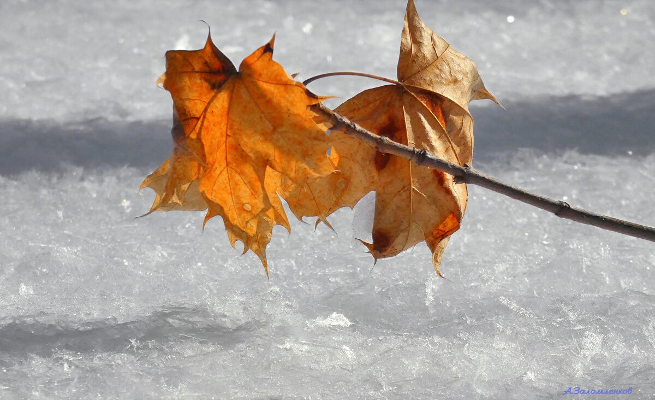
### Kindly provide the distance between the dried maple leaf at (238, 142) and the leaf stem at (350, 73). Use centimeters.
5.3

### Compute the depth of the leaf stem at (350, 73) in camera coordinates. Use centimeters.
38.4

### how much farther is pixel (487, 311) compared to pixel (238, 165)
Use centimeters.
13.6

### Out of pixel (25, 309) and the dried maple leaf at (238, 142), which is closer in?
dried maple leaf at (238, 142)

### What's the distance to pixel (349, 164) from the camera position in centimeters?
42.3

